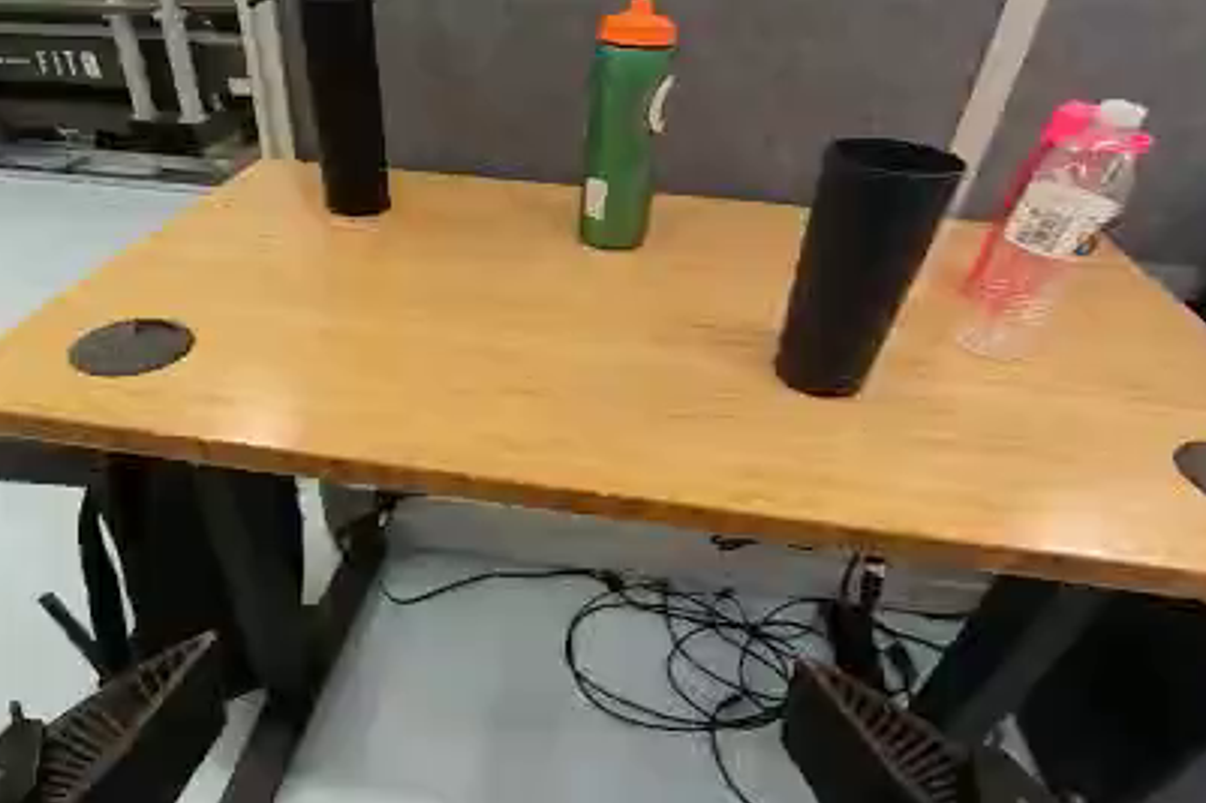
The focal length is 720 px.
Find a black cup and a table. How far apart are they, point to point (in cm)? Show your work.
Black cup: at (867, 266), depth ~ 46.1 cm
Table: at (503, 431), depth ~ 50.0 cm
Offset across the image ~ 25.7 cm
Depth offset = 50.0 - 46.1 = 3.9 cm
Distance = sqrt(offset across the image**2 + depth offset**2) = sqrt(25.7**2 + 3.9**2) = 26.0 cm
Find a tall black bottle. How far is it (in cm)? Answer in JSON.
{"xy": [347, 82], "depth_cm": 68.8}
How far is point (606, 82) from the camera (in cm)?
62.8
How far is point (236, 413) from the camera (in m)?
0.506
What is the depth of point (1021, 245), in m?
0.539
